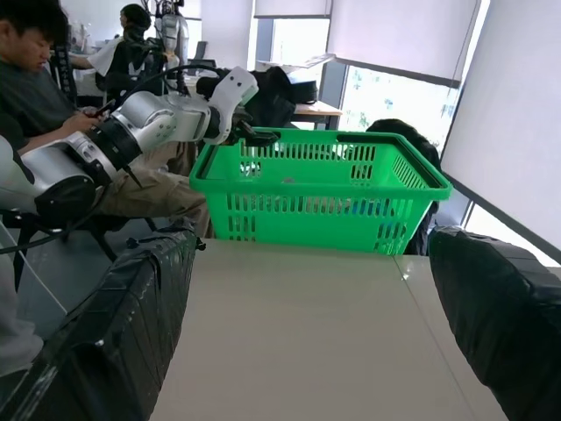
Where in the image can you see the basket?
[319,189]

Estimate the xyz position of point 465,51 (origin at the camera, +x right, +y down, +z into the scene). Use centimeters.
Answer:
(68.0, -57.4, 123.6)

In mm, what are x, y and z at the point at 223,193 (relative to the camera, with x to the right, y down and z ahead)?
(-83, -27, 546)

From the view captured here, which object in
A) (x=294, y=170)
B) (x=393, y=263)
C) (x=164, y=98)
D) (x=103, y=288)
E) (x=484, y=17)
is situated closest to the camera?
(x=103, y=288)

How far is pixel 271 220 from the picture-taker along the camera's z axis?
584 mm

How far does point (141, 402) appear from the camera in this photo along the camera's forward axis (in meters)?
0.065

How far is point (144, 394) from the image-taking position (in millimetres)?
66

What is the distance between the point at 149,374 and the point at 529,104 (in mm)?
1118

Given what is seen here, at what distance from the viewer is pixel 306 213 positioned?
576mm

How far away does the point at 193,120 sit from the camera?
1.426ft

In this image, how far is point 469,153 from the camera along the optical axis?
3.604ft

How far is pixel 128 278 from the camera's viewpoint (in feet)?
0.216

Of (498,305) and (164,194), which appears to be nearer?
(498,305)

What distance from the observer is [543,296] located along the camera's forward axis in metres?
0.061

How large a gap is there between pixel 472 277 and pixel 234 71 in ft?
1.551

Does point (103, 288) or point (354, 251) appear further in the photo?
point (354, 251)

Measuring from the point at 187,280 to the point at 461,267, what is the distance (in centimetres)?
7.0

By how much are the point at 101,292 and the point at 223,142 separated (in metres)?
0.493
